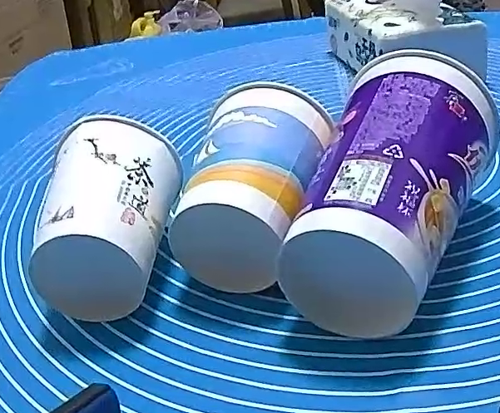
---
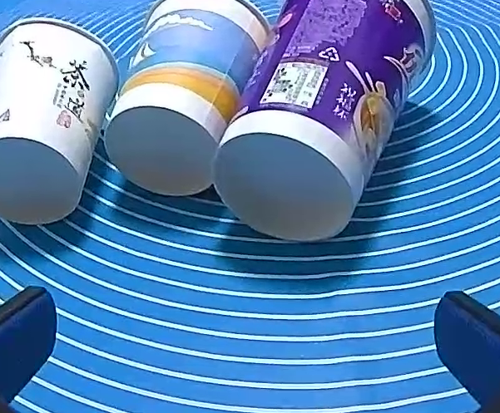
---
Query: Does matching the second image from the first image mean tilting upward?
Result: No.
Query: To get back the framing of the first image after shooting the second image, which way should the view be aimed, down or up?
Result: Up.
